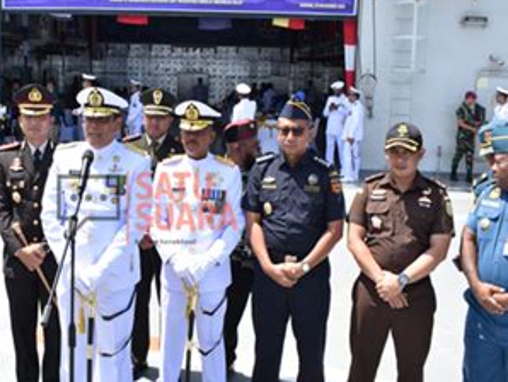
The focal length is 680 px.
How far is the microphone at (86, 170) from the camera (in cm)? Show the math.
Edge pixels: (90, 149), (78, 195)
Physical span across the line of sight ≈ 22.4 cm
Span in the image = √((90 - 78)² + (195 - 149)²) = 48 px
Distance = focal length · physical span / span in the image = 680 · 22.4 / 48 = 317.3 cm
